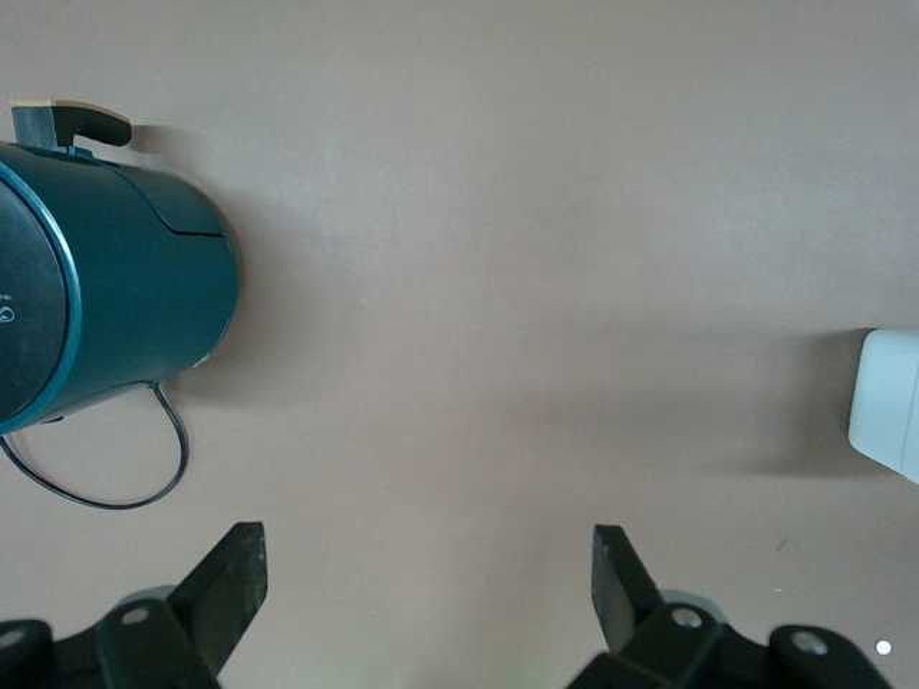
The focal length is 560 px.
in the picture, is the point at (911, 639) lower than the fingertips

yes

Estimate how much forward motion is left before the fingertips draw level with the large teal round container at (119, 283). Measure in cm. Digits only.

26.2

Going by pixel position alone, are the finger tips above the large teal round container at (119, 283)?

no

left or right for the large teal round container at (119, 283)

left

